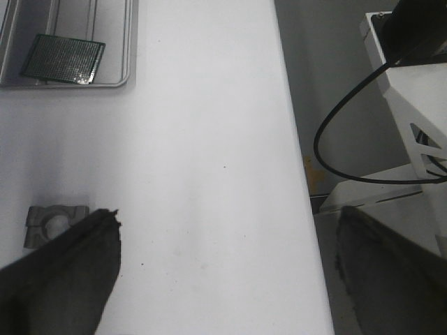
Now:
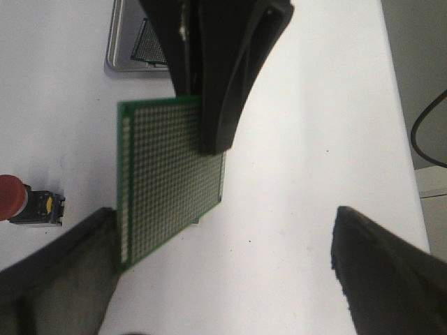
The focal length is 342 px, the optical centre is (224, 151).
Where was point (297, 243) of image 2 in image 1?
[193, 261]
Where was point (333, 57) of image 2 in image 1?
[231, 74]
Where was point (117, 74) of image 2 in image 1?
[5, 92]
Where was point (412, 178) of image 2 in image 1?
[304, 188]
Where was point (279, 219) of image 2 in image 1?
[175, 238]
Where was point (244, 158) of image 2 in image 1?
[141, 176]
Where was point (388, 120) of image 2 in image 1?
[282, 133]
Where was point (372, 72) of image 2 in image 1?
[268, 88]
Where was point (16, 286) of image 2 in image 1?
on the gripper
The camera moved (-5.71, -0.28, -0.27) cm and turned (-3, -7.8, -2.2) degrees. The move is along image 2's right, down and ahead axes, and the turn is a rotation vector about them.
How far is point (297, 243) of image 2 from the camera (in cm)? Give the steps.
Match in image 1: (193, 261)
Lens distortion: small
Without the rotation = (193, 261) rotated by (3, 7.8, 2.2) degrees = (236, 241)
Parallax in x = 236 − 297 = -61 px
Pixels from centre = 236 − 224 = 12 px
Depth = (focal length × move right − pixels from centre × move ahead) ÷ parallax = (342 × (-5.71) − 12 × (-0.27)) ÷ (-61) = (-1952.82 − (-3.24)) ÷ (-61) = -1949.58 ÷ (-61) = 32.0 cm
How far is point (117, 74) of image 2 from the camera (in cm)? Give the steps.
Match in image 1: (5, 92)
Lens distortion: small
Without the rotation = (5, 92) rotated by (3, 7.8, 2.2) degrees = (66, 71)
Parallax in x = 66 − 117 = -51 px
Pixels from centre = 66 − 224 = -158 px
Depth = (focal length × move right − pixels from centre × move ahead) ÷ parallax = (342 × (-5.71) − (-158) × (-0.27)) ÷ (-51) = (-1952.82 − 42.66) ÷ (-51) = -1995.48 ÷ (-51) = 39.1 cm
